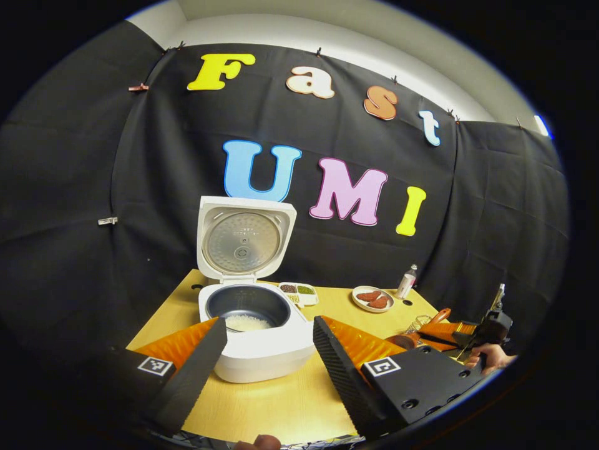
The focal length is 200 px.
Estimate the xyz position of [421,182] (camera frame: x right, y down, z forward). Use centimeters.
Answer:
(71.4, -27.2, 97.4)

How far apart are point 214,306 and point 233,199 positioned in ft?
0.99

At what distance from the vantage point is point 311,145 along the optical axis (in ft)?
2.65

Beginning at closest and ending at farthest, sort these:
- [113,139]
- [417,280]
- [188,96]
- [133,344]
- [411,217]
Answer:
[133,344], [113,139], [188,96], [411,217], [417,280]

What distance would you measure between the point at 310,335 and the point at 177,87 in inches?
44.85

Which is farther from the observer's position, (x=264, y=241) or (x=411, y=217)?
(x=411, y=217)

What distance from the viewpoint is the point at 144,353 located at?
0.06 meters

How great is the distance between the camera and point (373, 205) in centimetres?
93.1

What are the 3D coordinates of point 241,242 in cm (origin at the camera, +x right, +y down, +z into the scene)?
(-14.1, 4.8, 47.5)

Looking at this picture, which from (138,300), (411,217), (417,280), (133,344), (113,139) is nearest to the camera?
(133,344)

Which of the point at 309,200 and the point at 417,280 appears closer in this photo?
the point at 309,200

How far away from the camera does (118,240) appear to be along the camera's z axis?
623 millimetres

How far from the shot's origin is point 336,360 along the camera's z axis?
0.09 m

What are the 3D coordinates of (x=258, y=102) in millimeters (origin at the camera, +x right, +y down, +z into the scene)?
(-152, -606, 706)

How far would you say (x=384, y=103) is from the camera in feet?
2.70

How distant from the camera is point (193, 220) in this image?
30.06 inches

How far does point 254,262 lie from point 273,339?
10.51 inches

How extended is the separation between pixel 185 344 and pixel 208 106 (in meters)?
0.93

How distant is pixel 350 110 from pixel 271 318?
102.6cm

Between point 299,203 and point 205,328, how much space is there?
30.36 inches

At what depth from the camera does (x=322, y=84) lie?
0.74 m

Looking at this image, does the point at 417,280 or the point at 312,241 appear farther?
the point at 417,280

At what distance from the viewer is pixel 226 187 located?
770 mm
